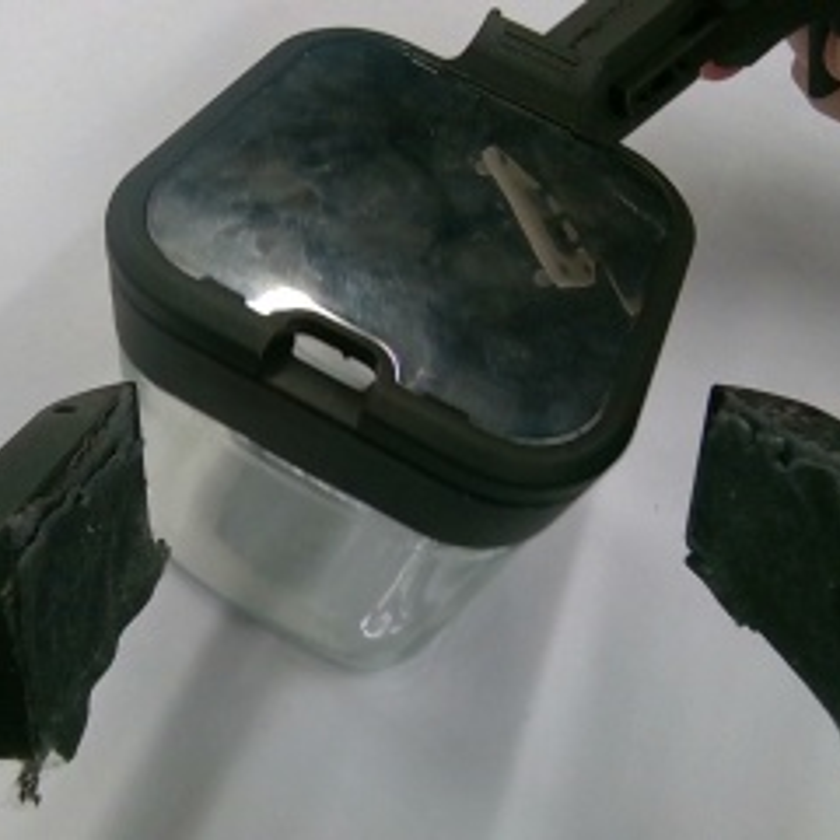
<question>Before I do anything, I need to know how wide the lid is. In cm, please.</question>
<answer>Around 7.7 cm across.</answer>
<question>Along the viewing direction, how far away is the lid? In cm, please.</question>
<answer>Depth: 10.8 cm.</answer>
